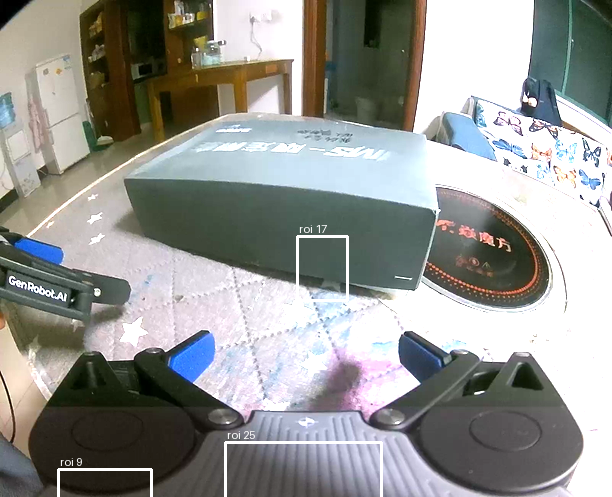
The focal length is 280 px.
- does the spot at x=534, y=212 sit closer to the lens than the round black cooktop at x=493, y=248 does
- nope
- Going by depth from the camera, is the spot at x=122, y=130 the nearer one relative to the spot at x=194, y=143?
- nope
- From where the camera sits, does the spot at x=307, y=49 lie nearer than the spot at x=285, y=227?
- nope
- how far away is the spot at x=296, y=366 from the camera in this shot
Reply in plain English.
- Seen from the camera, the spot at x=296, y=366 lies at a depth of 6.6 inches.
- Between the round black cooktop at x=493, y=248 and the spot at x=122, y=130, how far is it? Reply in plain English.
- The real-world distance between the spot at x=122, y=130 and the round black cooktop at x=493, y=248 is approximately 148.9 inches.
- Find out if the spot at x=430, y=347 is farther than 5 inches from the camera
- nope
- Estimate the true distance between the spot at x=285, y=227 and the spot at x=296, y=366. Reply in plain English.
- The direct distance between the spot at x=285, y=227 and the spot at x=296, y=366 works out to 3.6 inches.
